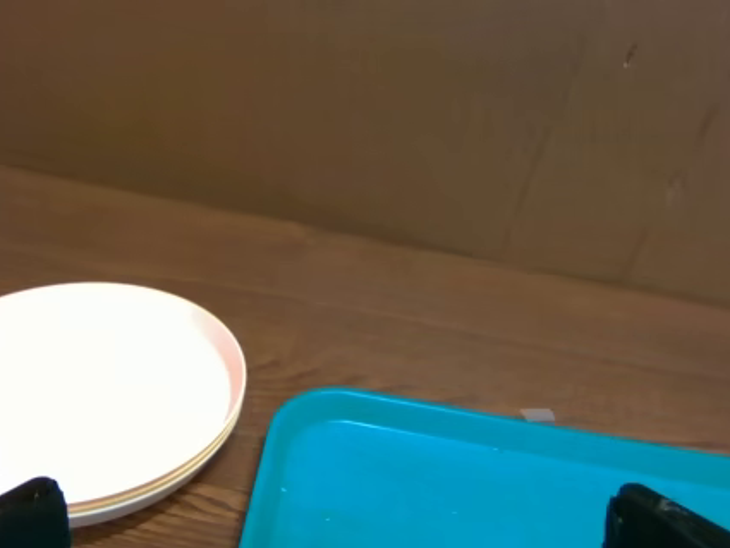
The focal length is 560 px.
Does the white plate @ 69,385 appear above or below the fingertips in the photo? Above
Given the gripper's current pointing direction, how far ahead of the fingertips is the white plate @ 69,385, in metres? 0.215 m
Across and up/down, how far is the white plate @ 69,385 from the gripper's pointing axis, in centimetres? 16.5 cm left, 12.0 cm down
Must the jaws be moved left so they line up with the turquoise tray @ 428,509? Nope
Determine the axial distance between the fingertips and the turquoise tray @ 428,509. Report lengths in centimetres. 15.5 cm
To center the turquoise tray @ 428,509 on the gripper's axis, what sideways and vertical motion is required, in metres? 0.050 m right, 0.160 m down
